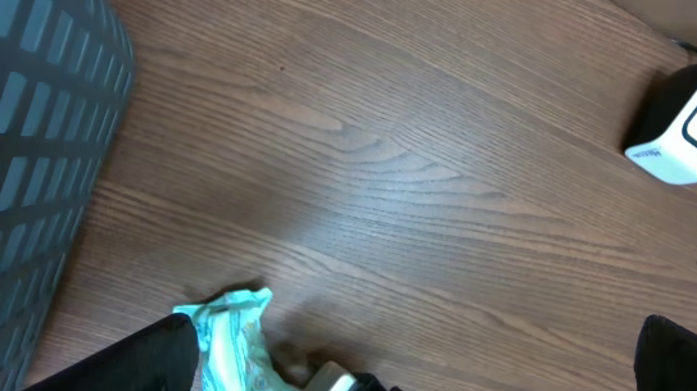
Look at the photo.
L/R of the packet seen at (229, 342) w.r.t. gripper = left
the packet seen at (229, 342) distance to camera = 13.3 inches
